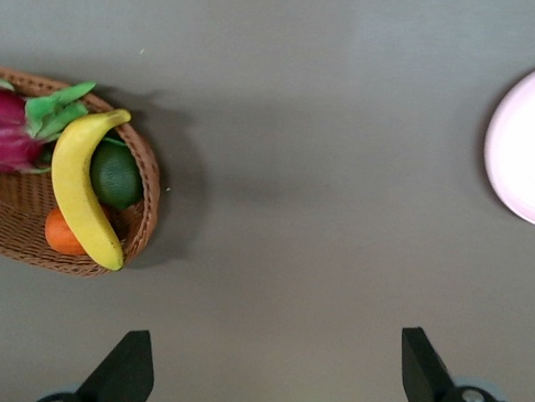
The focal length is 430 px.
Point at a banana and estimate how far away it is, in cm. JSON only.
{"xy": [76, 198], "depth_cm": 47.3}
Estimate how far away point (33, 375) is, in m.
0.692
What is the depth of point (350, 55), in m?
0.497
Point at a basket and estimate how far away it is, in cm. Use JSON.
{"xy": [0, 218], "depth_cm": 58.9}
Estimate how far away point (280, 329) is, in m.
0.606
